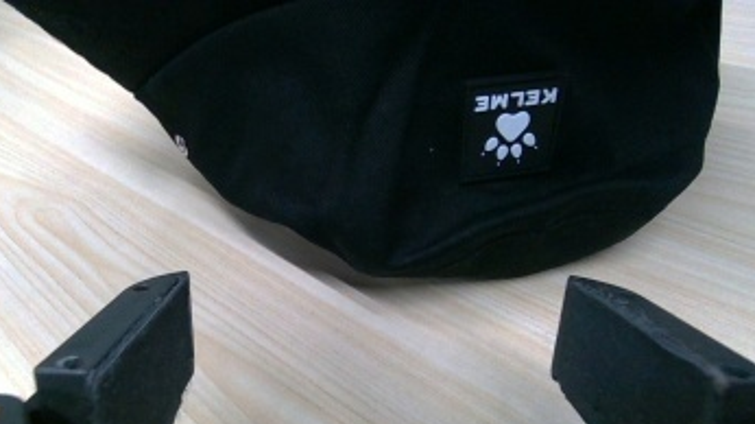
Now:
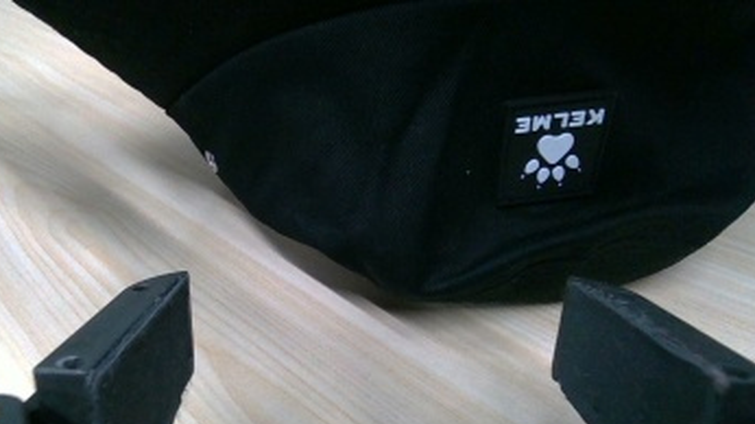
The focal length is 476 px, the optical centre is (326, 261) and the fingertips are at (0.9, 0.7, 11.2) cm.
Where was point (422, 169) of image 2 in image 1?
[386, 146]
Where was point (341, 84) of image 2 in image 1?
[307, 64]
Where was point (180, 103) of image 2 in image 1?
[148, 86]
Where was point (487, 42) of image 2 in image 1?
[445, 23]
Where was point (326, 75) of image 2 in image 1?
[291, 56]
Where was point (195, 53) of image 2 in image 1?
[161, 35]
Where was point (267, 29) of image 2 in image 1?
[232, 10]
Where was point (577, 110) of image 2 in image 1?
[532, 89]
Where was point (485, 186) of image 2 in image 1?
[448, 163]
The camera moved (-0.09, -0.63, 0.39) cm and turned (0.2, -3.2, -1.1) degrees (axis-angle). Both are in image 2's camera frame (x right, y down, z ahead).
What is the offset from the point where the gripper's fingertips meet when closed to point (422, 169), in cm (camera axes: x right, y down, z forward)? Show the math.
Match in image 1: (386, 146)
Lens distortion: small
With the camera's turn undone = (386, 146) rotated by (-0.2, 3.2, 1.1) degrees = (415, 148)
Shift in y = 148 - 169 = -21 px
Pixels from centre = 148 - 261 = -113 px
Depth = (focal length × move down - pixels from centre × move ahead) / shift = (476 × (-0.63) - (-113) × 0.39) / (-21) = (-299.88 - (-44.07)) / (-21) = -255.81 / (-21) = 12.2 cm
Right of the camera = (x - centre x) × depth / focal length = (422 - 326) × 12.2 / 476 = 2.5 cm
Down from the camera = (y - centre y) × depth / focal length = (169 - 261) × 12.2 / 476 = -2.4 cm
From the fingertips = (right, down, depth) - fingertips = (2.5, -2.4, 12.2) - (0.9, 0.7, 11.2) = (1.6, -3.1, 1.0) cm
If I closed now, would that point be between the fingertips? no
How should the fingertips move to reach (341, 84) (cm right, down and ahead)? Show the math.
Match in image 1: (307, 64)
Lens distortion: small
With the camera's turn undone = (307, 64) rotated by (-0.2, 3.2, 1.1) degrees = (337, 66)
Shift in y = 66 - 84 = -18 px
Pixels from centre = 66 - 261 = -195 px
Depth = (focal length × move down - pixels from centre × move ahead) / shift = (476 × (-0.63) - (-195) × 0.39) / (-18) = (-299.88 - (-76.05)) / (-18) = -223.83 / (-18) = 12.4 cm
Right of the camera = (x - centre x) × depth / focal length = (341 - 326) × 12.4 / 476 = 0.4 cm
Down from the camera = (y - centre y) × depth / focal length = (84 - 261) × 12.4 / 476 = -4.6 cm
From the fingertips = (right, down, depth) - fingertips = (0.4, -4.6, 12.4) - (0.9, 0.7, 11.2) = (-0.5, -5.3, 1.2) cm
If I closed now, would that point be between the fingertips? no
